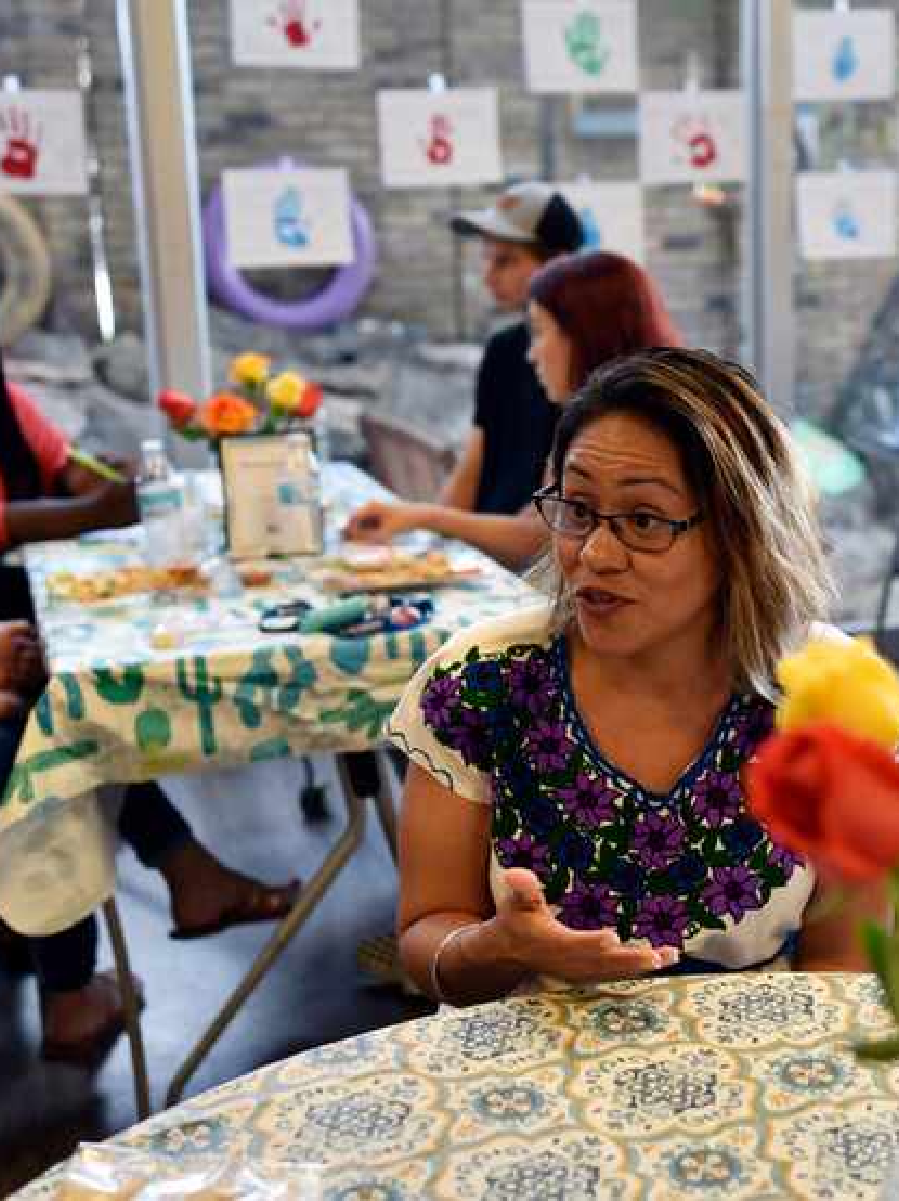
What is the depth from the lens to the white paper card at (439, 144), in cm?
445.7
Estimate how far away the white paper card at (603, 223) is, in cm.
464.5
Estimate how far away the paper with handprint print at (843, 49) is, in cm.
471.9
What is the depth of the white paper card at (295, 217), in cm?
439.1
